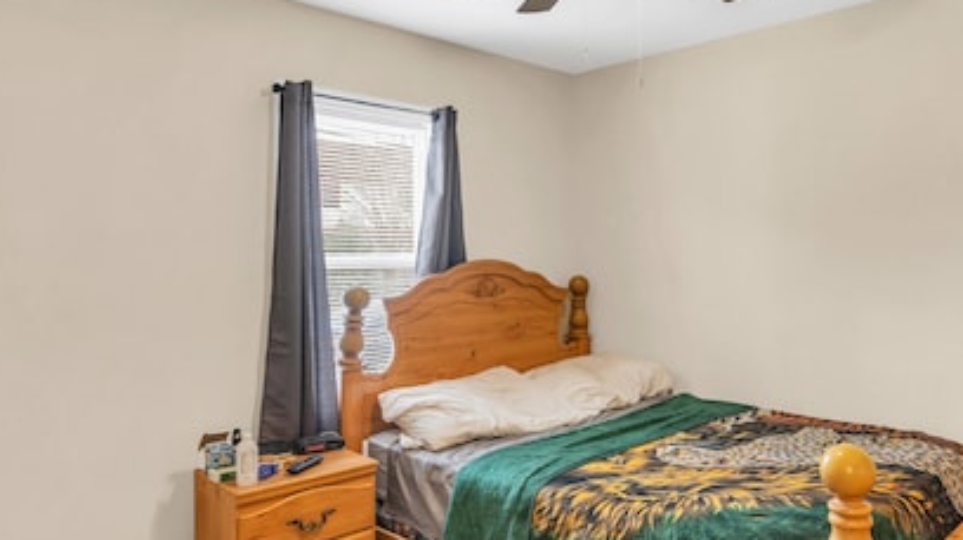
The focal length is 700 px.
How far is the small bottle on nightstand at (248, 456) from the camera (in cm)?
249.0
